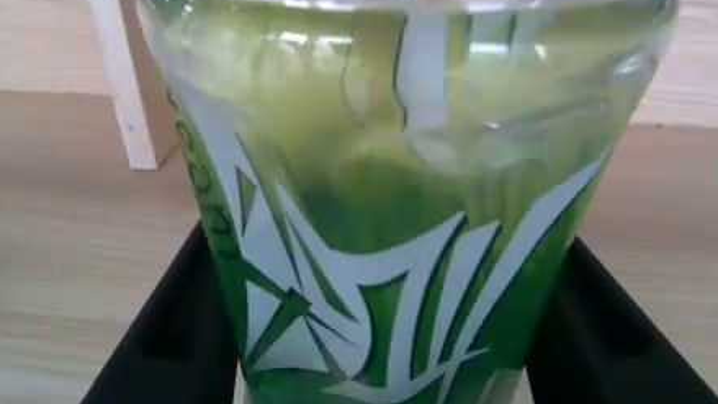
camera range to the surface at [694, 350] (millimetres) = 225
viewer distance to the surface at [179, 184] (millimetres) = 321
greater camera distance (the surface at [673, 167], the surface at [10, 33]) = surface at [10, 33]
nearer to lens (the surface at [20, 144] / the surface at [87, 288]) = surface at [87, 288]
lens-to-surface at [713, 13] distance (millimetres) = 349
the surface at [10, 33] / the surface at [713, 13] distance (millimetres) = 500
